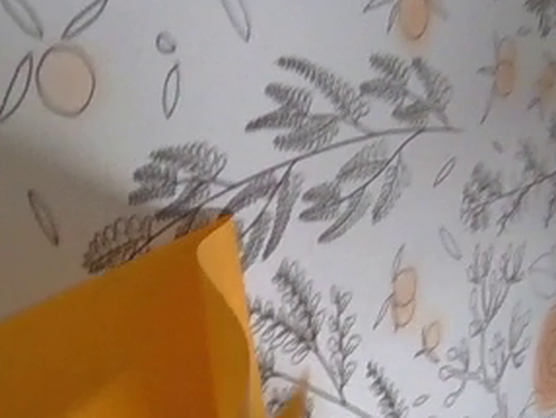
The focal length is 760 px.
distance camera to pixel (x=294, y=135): 0.139 m
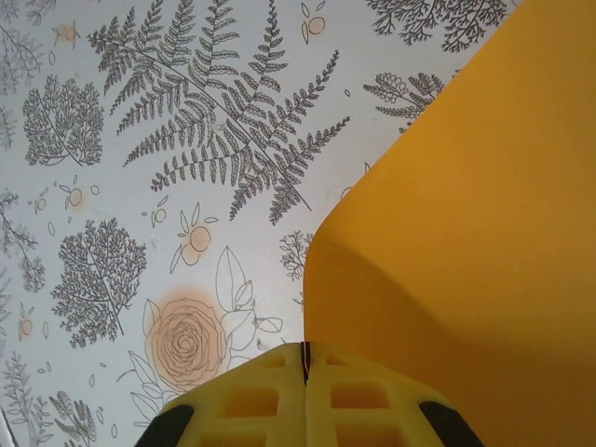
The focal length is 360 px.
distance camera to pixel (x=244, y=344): 0.141 m
